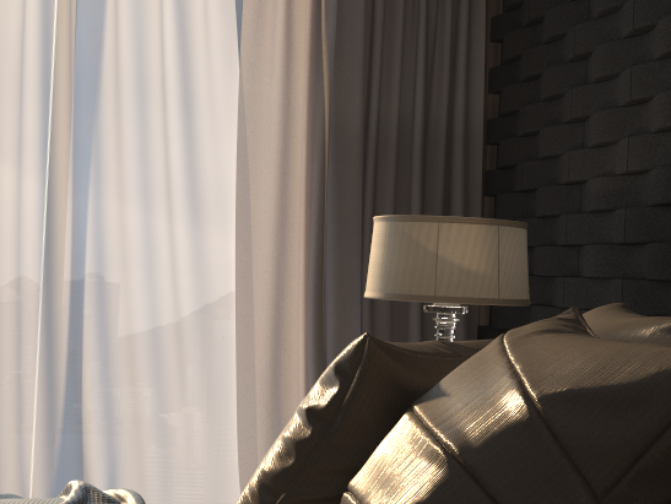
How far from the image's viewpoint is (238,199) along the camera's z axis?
395cm

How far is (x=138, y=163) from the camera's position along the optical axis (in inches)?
152

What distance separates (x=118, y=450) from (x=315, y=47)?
1.62 meters

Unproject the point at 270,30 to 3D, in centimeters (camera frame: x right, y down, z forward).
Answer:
(-24, -81, 397)

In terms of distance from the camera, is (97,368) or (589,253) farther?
(97,368)

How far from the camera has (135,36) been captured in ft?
12.6

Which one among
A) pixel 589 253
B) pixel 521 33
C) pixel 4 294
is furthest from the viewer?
pixel 521 33

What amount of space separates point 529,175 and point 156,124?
4.34ft

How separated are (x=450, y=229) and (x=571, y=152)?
0.76 m

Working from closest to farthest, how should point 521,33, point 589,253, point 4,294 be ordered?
point 589,253 < point 4,294 < point 521,33

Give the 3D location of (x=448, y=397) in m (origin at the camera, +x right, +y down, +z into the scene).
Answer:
(0.15, 0.20, 1.44)

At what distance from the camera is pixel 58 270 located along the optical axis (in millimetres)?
3698

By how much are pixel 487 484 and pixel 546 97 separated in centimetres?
251

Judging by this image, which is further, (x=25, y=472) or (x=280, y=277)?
(x=280, y=277)

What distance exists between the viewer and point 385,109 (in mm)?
4158

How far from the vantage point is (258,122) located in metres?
3.95

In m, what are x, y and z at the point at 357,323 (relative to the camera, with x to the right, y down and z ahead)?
(0.08, 0.26, 4.02)

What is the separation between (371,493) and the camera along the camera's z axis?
1.41 metres

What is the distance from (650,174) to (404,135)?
147 cm

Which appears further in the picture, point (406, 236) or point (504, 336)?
point (406, 236)

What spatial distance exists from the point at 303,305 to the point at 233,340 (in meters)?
0.29

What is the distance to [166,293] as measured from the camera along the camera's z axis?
152 inches

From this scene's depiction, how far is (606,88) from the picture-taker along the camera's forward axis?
3.22m
